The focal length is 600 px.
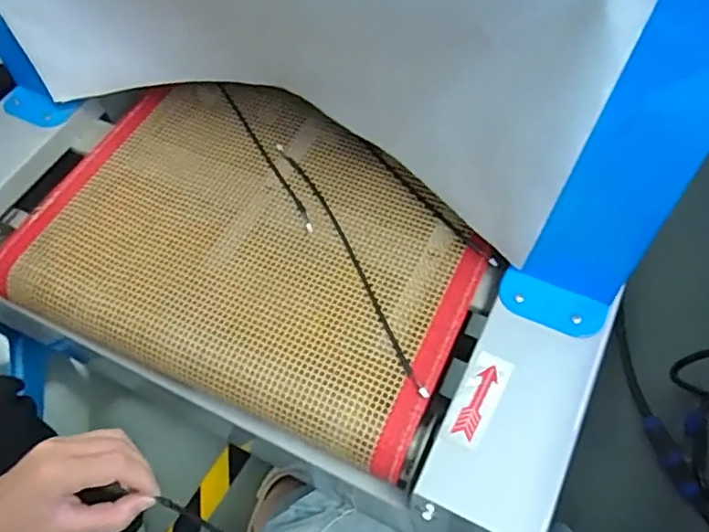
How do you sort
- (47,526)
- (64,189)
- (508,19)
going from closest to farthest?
(508,19)
(47,526)
(64,189)

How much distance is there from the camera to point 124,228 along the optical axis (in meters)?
0.54

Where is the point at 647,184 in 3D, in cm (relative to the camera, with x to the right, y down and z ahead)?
(17.2, -4.8, 35.1)

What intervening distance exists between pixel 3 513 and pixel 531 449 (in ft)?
1.08

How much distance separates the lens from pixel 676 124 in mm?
309

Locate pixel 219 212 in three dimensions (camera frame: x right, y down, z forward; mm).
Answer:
(-122, -48, 541)

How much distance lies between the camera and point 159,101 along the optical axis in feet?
2.00

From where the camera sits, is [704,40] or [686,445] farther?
[686,445]

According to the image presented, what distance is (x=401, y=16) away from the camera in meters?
0.36

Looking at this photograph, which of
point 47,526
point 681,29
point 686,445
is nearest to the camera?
point 681,29

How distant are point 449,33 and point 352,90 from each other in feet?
0.43

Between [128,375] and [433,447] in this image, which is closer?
[433,447]

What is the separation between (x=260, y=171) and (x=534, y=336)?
0.29m

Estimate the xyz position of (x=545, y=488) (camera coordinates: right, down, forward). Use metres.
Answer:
(0.124, 0.145, 0.389)

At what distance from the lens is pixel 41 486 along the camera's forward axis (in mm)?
350

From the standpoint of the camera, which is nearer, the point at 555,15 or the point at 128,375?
the point at 555,15

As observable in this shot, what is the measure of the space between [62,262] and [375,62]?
1.048ft

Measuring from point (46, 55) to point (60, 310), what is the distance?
23.9cm

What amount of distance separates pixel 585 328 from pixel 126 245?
0.39 metres

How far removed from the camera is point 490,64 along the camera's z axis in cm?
35.4

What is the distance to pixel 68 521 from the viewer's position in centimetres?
36.1

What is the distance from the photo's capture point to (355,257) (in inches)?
19.93

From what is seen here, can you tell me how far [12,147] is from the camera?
582 mm
